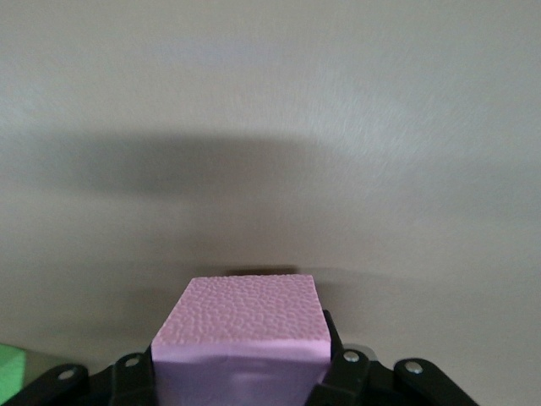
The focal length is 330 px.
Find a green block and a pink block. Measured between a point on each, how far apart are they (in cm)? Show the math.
Green block: pixel (13, 380), depth ≈ 18.7 cm
Pink block: pixel (243, 340), depth ≈ 10.9 cm
Offset in the image plane ≈ 15.0 cm
Depth offset = 18.7 − 10.9 = 7.8 cm
Total distance = √(offset in the image plane² + depth offset²) = √(15.0² + 7.8²) = 16.9 cm
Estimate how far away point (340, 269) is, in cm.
17.9
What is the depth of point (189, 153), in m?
0.17
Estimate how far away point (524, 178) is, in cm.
16.8
